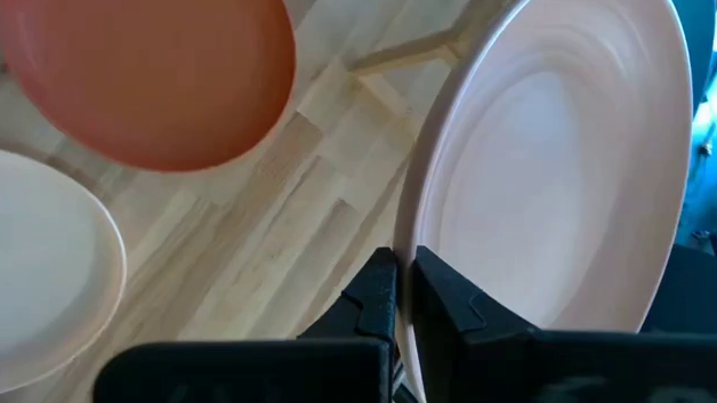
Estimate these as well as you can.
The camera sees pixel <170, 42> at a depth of 30.3 cm.
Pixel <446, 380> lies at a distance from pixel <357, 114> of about 35.5 cm.
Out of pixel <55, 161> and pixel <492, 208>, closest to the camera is pixel <492, 208>.
